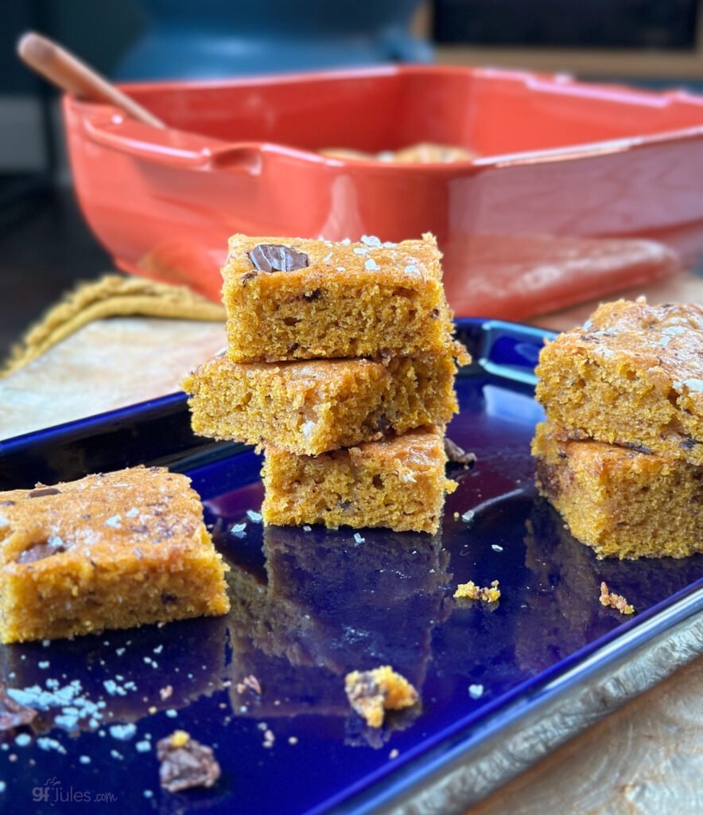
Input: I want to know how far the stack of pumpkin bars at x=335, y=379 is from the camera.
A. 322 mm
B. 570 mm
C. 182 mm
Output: A.
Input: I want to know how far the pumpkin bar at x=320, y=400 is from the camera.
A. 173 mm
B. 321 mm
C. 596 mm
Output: B.
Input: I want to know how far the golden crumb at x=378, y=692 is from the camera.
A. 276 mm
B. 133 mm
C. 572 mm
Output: A.
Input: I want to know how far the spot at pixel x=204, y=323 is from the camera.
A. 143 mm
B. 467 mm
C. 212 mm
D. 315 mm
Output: B.
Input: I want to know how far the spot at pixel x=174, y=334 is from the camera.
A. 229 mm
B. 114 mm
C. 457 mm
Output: C.
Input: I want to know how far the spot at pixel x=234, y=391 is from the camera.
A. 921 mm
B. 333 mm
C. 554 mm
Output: B.
